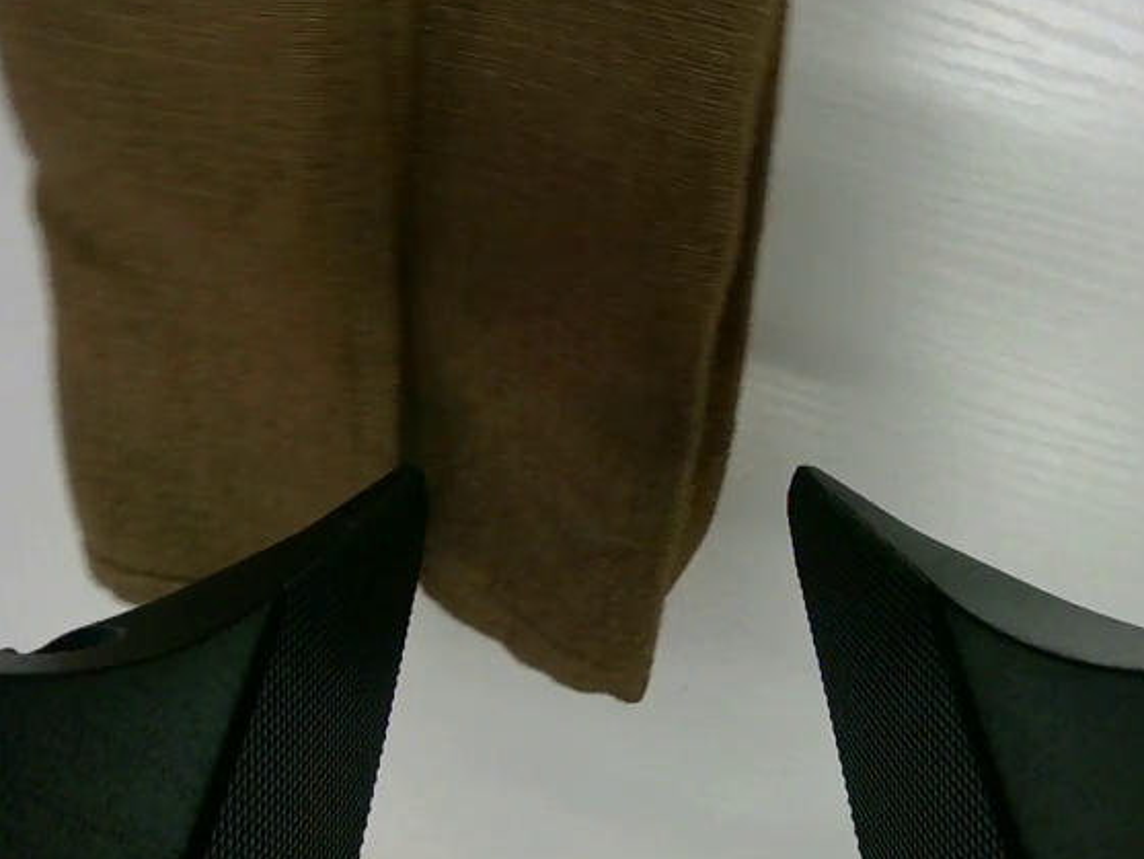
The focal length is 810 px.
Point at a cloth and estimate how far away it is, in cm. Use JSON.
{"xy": [401, 169], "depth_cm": 15.8}
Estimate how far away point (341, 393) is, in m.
0.178
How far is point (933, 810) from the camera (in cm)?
8.9
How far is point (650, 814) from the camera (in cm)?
25.3
